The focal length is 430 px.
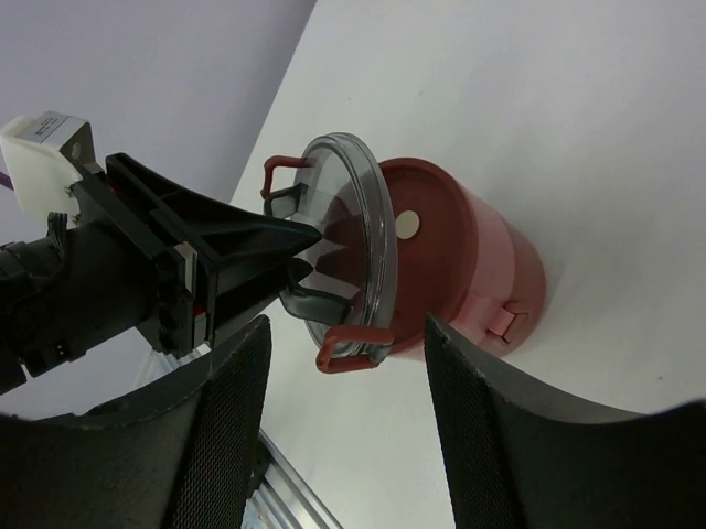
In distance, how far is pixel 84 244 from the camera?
0.638 ft

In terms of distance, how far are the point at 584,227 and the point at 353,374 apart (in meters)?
0.290

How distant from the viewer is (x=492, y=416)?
0.078 meters

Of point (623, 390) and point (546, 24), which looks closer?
point (623, 390)

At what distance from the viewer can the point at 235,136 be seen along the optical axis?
809 mm

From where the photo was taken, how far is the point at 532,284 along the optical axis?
345 millimetres

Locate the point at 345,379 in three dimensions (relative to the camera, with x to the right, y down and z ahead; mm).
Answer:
(-6, 136, 514)

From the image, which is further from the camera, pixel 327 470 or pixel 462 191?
pixel 327 470

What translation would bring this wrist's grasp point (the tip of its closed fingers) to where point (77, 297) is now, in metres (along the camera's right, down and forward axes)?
(-0.117, -0.007, 0.037)

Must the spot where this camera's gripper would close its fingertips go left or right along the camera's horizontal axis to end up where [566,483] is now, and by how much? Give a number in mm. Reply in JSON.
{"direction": "right", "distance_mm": 30}

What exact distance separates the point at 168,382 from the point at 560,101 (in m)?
0.448

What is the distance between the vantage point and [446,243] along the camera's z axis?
0.282 m

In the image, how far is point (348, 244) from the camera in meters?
0.260

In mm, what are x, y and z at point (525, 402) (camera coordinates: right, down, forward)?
(31, 25, 77)

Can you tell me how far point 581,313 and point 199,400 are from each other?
363 mm

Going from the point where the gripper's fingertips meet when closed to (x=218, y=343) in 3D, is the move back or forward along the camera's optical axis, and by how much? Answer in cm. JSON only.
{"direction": "forward", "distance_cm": 9.0}

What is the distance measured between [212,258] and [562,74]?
40.0cm

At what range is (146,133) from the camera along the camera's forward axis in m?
0.710

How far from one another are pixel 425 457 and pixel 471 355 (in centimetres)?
36.4

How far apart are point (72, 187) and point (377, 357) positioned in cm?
18.0

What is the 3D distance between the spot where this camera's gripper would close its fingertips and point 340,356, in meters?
0.088

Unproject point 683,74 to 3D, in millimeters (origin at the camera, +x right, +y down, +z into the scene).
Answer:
(276, -159, 355)

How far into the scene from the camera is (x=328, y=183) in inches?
11.23

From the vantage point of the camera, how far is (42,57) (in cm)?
58.9

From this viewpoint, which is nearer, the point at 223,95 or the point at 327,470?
the point at 327,470

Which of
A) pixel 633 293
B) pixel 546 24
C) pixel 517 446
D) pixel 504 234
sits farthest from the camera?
pixel 546 24

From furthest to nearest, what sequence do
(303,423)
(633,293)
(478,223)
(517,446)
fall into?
(303,423) → (633,293) → (478,223) → (517,446)
